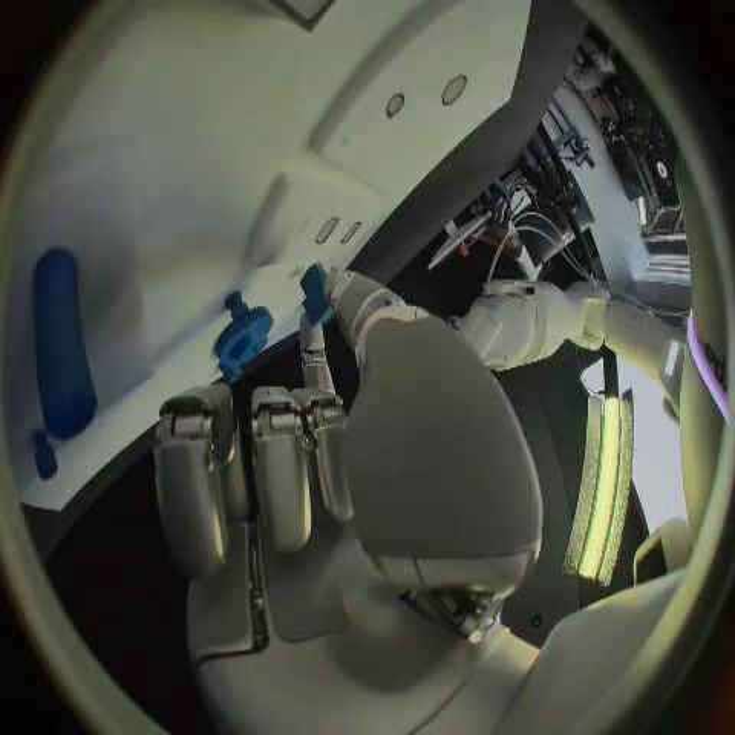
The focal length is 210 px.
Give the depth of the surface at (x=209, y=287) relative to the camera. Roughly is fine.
Its depth is about 10 centimetres.
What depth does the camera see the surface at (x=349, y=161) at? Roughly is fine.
The depth is 10 centimetres.
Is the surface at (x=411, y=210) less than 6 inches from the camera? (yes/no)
no
